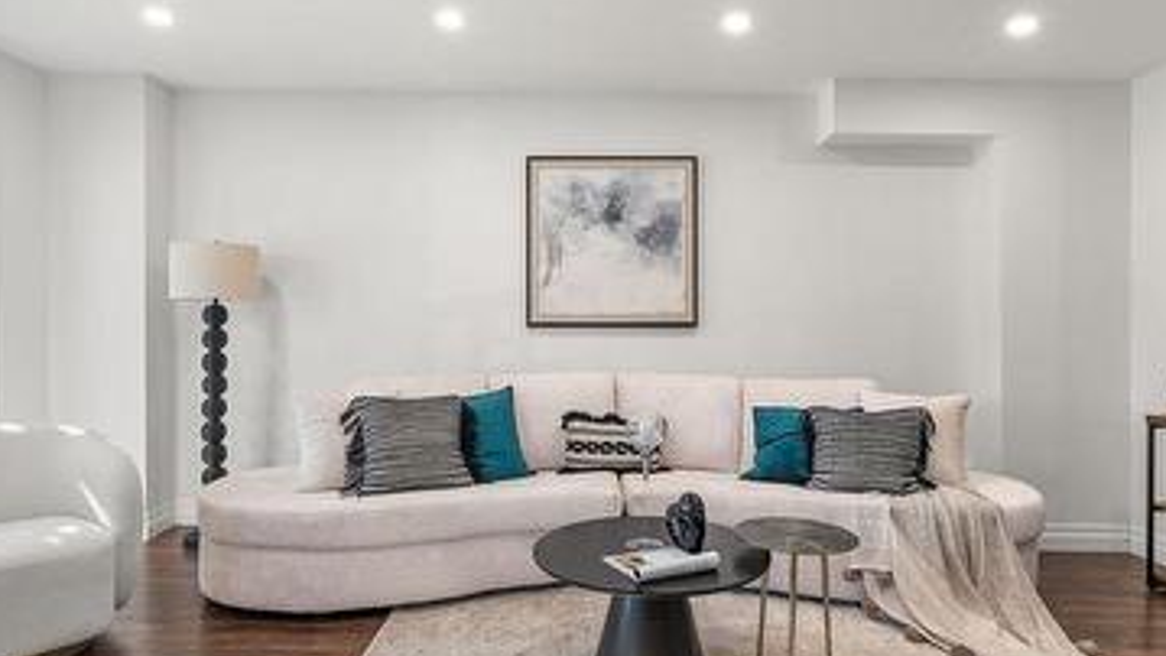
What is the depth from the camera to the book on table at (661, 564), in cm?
256.2
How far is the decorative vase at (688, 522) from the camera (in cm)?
272.5
